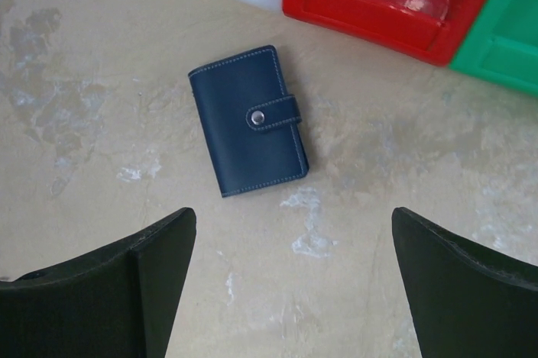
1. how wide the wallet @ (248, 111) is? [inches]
Around 3.0 in across.
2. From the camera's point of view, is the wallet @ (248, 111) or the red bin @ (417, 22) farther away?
The more distant is the wallet.
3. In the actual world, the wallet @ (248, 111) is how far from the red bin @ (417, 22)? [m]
I'd say 0.129 m.
